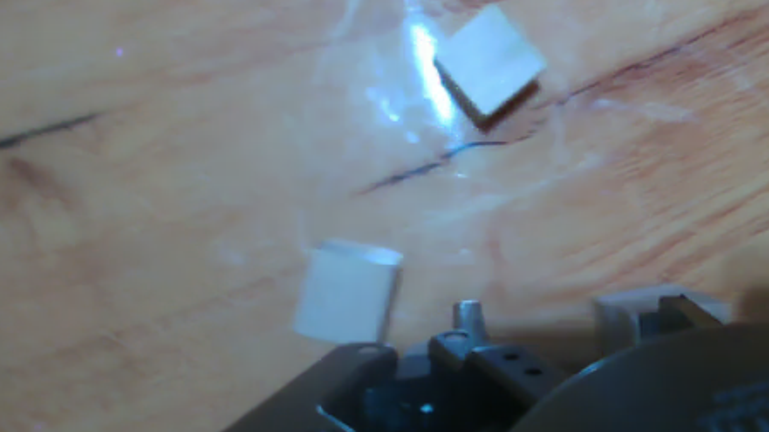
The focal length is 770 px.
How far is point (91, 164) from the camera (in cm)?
30.1
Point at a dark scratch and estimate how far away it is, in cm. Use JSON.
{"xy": [14, 140], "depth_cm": 30.1}
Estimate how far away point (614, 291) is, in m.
0.30
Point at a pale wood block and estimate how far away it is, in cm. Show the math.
Pixel: (489, 60)
Opposite edges: (455, 89), (520, 34)
Span in pixels = √((520 − 455)² + (89 − 34)²) = 85 px
Physical span ≈ 3.0 cm
Distance from the camera = focal length × physical span ÷ span in pixels = 770 × 3.0 ÷ 85 = 27.2 cm
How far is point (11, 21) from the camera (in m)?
0.30
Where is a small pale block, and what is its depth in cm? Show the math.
Pixel: (340, 316)
Opposite edges: (304, 283), (389, 302)
Span in pixels = √((389 − 304)² + (302 − 283)²) = 87 px
Physical span ≈ 3.0 cm
Distance from the camera = focal length × physical span ÷ span in pixels = 770 × 3.0 ÷ 87 = 26.6 cm
